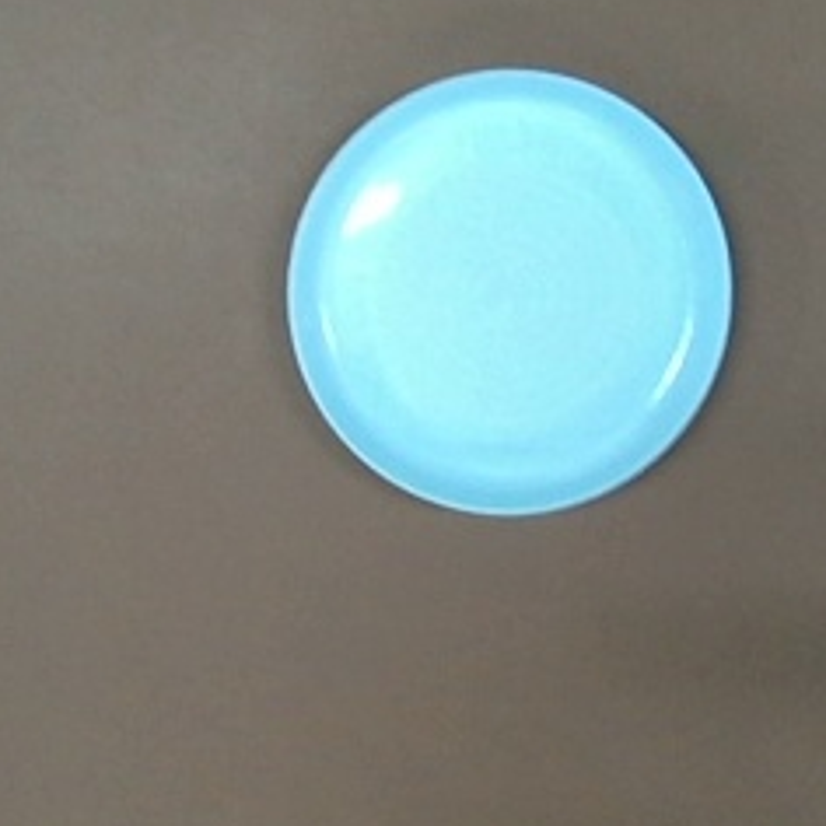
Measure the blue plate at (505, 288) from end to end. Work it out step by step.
Physical span: about 18.6 cm
Edges: (509, 71), (509, 512)
Apparent span = 512 - 71 = 441 px
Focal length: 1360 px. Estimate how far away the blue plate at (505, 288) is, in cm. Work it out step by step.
Distance = focal length * physical span / apparent span = 1360 * 18.6 / 441 = 57.4 cm
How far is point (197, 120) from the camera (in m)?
0.593
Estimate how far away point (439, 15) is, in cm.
57.5
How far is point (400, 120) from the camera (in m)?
0.571
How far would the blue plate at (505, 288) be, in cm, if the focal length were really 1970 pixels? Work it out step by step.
Distance = focal length * physical span / apparent span = 1970 * 18.6 / 441 = 83.1 cm
